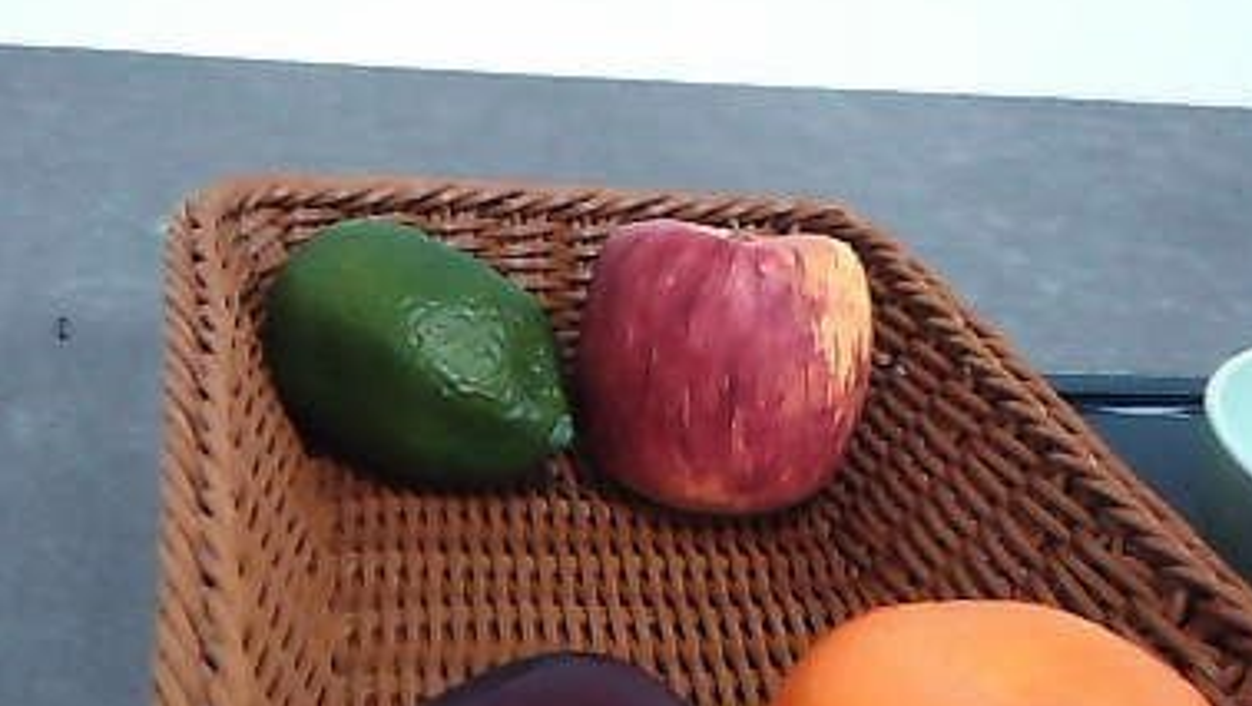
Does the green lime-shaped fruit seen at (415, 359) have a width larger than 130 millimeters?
No
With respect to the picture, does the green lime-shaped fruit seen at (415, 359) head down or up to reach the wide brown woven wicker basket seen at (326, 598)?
Down
